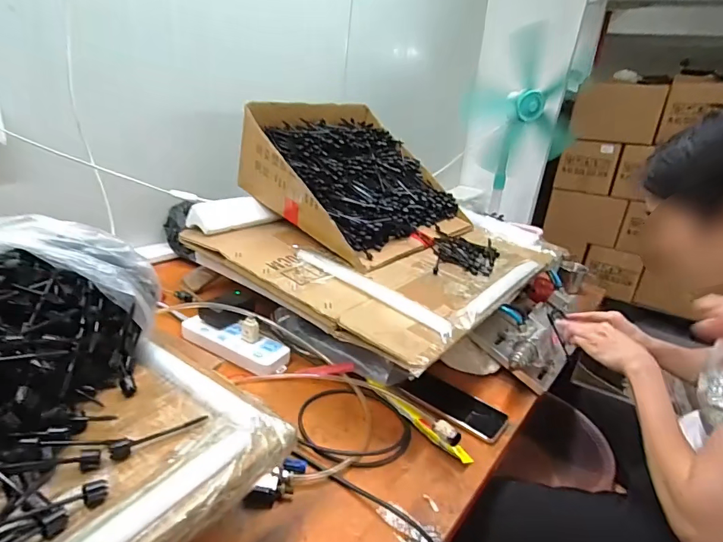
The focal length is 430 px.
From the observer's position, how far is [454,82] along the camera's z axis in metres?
2.33

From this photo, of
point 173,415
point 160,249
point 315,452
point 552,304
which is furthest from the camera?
point 160,249

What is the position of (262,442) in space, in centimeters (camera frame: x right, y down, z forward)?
(-9.2, 15.9, 39.2)

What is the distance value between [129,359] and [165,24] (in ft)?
2.81

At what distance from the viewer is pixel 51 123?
79.0 centimetres

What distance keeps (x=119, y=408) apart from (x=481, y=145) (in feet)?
7.66

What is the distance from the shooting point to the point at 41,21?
0.75 metres

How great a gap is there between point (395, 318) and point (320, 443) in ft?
0.70

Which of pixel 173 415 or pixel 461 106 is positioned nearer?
pixel 173 415

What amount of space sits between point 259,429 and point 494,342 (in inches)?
20.81

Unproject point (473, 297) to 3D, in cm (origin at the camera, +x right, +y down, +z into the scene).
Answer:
(19.2, 4.6, 74.9)

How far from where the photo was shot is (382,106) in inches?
93.18

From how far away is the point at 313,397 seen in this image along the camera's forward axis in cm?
65.0

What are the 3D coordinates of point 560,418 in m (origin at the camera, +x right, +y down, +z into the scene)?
(0.454, 0.339, 1.005)

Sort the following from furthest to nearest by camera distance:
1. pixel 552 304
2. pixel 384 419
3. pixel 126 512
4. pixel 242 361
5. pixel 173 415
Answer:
pixel 552 304 > pixel 242 361 > pixel 384 419 > pixel 173 415 > pixel 126 512

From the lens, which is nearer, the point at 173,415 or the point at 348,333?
the point at 173,415

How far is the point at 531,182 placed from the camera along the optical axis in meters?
2.31

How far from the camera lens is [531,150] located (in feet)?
7.26

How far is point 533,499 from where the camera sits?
80.0 centimetres

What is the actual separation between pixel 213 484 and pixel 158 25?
39.77 inches

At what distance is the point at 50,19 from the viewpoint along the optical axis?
2.475 feet

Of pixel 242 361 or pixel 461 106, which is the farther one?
pixel 461 106

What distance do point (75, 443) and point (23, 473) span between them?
0.04m
